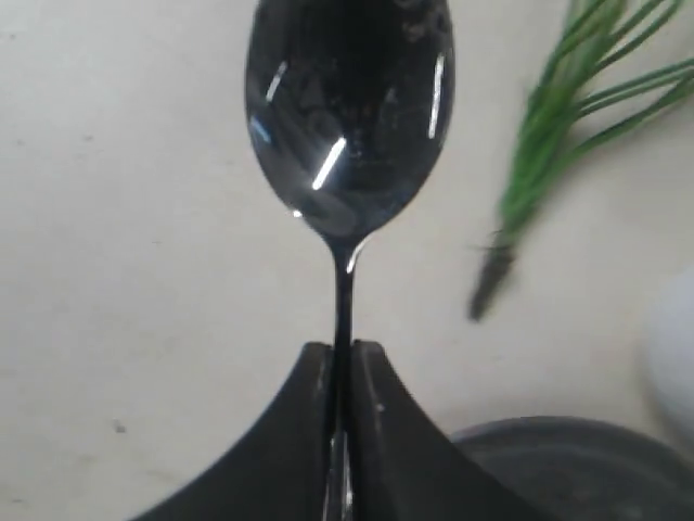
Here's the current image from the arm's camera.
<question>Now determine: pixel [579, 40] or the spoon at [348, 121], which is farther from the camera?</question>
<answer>pixel [579, 40]</answer>
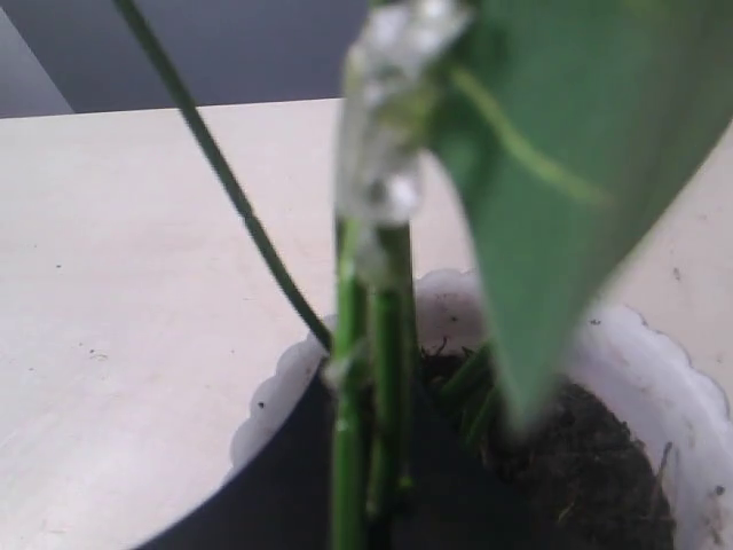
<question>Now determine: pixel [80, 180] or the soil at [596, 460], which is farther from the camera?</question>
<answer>pixel [80, 180]</answer>
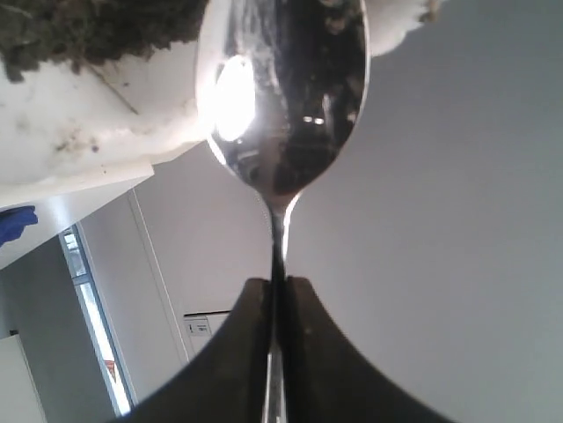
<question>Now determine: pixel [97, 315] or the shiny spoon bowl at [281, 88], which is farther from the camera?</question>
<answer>pixel [97, 315]</answer>
